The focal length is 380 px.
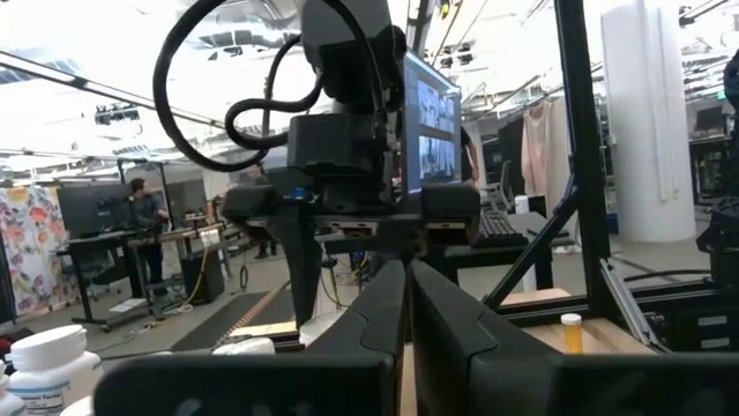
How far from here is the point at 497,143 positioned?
4.89 m

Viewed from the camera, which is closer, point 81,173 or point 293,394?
point 293,394

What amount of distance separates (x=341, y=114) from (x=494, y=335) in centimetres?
18.8

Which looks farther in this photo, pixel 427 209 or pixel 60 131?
pixel 60 131

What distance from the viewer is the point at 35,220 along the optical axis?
4.07m

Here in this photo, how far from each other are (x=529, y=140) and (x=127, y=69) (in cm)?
455.4

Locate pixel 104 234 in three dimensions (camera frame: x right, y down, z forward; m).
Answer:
(-2.595, 0.216, 3.577)

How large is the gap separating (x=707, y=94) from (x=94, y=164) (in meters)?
7.27

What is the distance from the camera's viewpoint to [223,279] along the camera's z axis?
439.5 cm

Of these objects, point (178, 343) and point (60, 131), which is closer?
point (178, 343)

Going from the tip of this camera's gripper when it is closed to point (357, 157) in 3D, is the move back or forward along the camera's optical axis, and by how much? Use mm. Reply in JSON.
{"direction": "forward", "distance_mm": 126}

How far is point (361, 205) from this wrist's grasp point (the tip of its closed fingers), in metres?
0.16

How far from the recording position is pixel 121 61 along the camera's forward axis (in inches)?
158.59

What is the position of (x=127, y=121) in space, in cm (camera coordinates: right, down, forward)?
(-319.5, -116.6, 481.9)

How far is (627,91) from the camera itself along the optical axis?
365.0 cm

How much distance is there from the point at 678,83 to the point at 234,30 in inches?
175.97

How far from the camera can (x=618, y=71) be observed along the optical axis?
3.68 meters

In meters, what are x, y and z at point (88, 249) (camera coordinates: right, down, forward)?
(-2.681, 0.352, 3.482)

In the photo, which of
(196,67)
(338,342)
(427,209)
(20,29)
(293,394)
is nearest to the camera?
(293,394)

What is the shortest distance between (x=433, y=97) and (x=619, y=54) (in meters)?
3.50

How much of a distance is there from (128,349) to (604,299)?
350.0 centimetres

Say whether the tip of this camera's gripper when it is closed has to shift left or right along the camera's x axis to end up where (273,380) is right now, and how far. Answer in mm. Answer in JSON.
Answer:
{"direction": "left", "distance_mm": 19}

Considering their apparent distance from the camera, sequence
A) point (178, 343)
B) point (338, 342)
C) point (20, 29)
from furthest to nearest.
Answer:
point (20, 29), point (178, 343), point (338, 342)

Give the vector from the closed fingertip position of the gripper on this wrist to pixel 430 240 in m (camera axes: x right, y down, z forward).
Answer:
(0.032, 0.002, 0.164)

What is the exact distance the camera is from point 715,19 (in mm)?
3957

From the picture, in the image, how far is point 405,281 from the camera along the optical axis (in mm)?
91

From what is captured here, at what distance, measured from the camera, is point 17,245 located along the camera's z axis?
3869 mm
